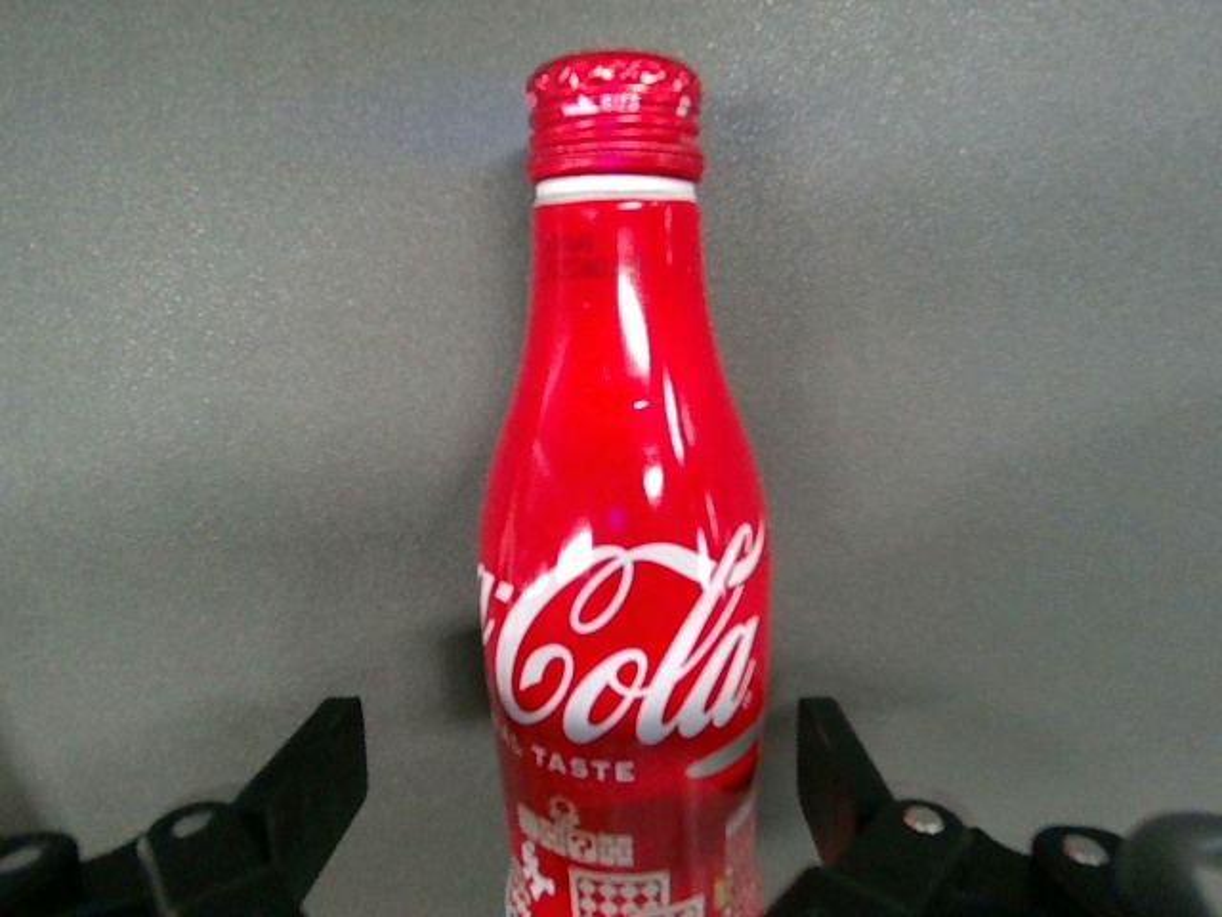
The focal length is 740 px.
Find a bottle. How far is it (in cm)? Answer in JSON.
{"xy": [625, 533], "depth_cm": 10.4}
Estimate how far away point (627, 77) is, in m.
0.103
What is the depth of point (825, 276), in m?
0.145
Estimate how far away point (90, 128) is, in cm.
13.6
